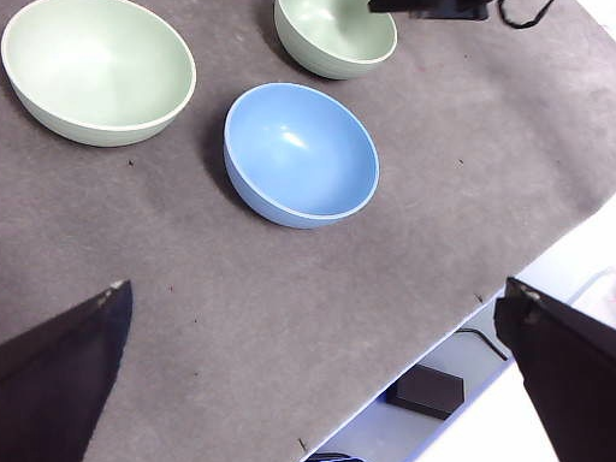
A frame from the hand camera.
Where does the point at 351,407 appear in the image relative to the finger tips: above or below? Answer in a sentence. The point at 351,407 appears below the finger tips in the image.
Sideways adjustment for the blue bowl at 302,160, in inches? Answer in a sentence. The lateral move that lines the hand up with the blue bowl at 302,160 is 0.6 in to the left.
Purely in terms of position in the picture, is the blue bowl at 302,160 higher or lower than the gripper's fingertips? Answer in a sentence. The blue bowl at 302,160 is higher in the picture.
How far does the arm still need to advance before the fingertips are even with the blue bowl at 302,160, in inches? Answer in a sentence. Along where the gripper points, the separation between its tips and the blue bowl at 302,160 is 14.6 in.
